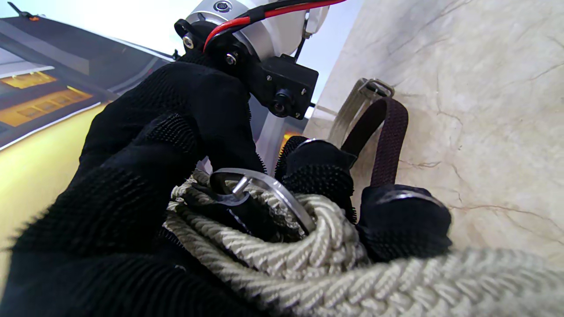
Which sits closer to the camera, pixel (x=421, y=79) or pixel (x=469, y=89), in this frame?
pixel (x=469, y=89)
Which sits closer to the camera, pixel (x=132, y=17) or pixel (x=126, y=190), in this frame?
pixel (x=126, y=190)
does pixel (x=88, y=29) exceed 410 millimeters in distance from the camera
yes
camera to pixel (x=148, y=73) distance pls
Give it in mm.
908
